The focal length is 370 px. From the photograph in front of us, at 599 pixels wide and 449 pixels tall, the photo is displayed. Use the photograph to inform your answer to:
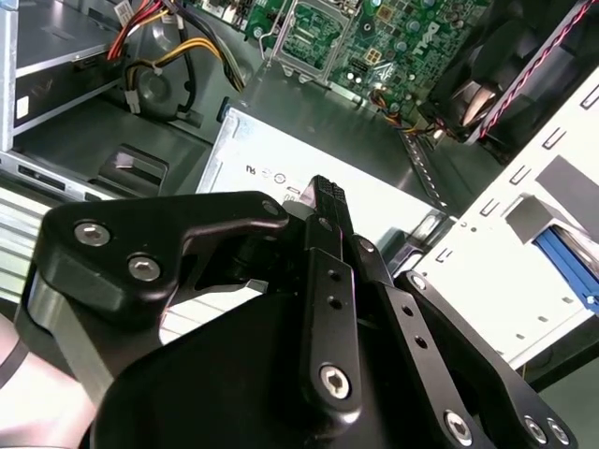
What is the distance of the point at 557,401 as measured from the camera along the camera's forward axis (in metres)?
1.80

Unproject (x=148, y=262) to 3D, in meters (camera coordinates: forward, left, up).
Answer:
(0.073, 0.030, -0.008)

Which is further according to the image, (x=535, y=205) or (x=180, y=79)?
(x=535, y=205)

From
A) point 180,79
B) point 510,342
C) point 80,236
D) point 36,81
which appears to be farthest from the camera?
point 510,342

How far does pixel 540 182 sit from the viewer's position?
0.36 meters

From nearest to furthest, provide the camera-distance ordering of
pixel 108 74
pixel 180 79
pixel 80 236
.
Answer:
pixel 80 236 < pixel 108 74 < pixel 180 79

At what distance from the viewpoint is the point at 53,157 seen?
0.23m

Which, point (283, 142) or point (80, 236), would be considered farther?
point (283, 142)

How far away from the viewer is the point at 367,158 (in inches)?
9.02

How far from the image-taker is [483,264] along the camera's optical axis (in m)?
0.44

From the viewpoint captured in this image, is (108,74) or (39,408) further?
(39,408)

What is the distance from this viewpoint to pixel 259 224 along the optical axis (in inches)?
4.14

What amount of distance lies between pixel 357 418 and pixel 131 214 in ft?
0.21

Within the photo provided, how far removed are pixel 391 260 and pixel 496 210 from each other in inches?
2.55

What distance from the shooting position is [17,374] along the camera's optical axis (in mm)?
380

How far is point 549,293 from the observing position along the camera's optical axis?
1.494 feet

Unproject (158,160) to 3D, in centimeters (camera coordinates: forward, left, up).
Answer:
(21.5, 8.1, 3.6)

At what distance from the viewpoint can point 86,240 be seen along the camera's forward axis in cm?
7.1

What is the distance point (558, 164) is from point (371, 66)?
8.04 inches

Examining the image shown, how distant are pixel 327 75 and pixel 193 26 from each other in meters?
0.12

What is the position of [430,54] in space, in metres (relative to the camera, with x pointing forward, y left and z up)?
(0.298, -0.108, 0.137)

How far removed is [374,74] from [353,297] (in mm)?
266

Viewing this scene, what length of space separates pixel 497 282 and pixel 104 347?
48.0 centimetres
